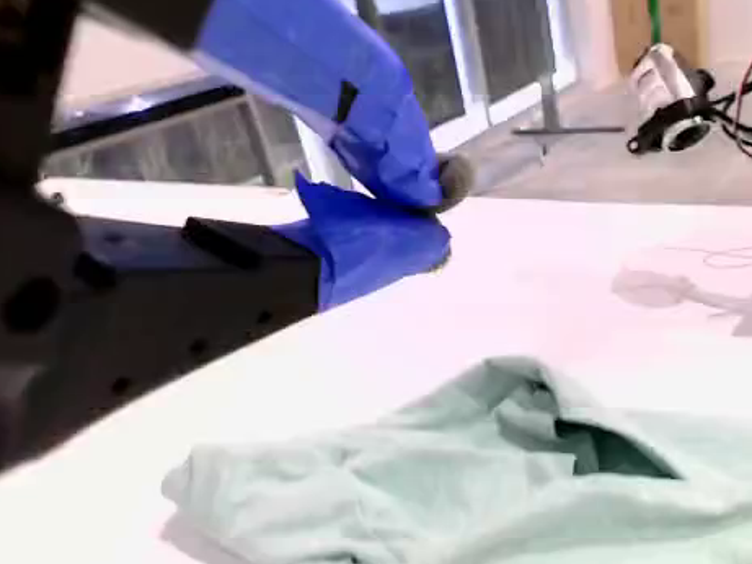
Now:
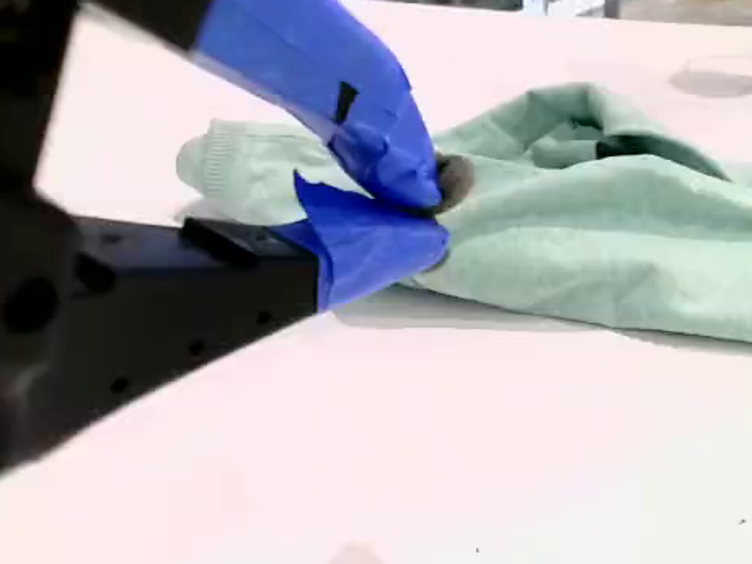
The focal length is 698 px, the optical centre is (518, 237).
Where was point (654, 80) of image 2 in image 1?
[599, 288]
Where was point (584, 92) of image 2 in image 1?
[537, 368]
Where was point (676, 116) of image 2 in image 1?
[622, 336]
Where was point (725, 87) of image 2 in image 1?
[661, 291]
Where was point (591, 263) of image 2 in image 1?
out of view
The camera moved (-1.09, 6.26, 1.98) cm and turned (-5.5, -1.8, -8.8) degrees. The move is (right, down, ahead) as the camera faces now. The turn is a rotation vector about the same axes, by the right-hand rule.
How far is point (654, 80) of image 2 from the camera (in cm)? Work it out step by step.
In image 1: (599, 288)
Lens distortion: too large to triangulate
Depth by eye ≈ 25.6 cm
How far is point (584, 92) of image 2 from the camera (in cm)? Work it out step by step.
In image 1: (537, 368)
Lens distortion: too large to triangulate
Depth by eye ≈ 18.3 cm
